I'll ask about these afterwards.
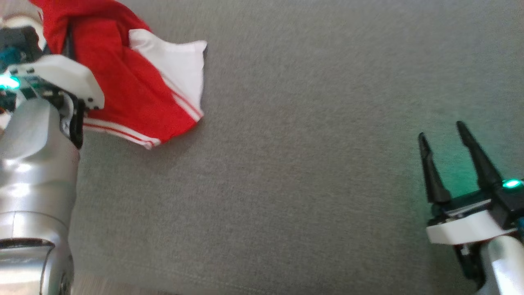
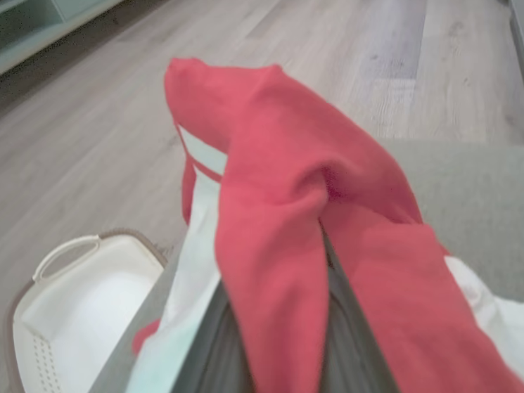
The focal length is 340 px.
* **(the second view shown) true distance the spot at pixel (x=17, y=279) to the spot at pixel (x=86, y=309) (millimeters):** 330
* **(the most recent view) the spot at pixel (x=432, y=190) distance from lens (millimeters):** 253
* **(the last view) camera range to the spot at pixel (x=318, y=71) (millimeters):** 1161
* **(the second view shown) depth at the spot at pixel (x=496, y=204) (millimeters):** 231
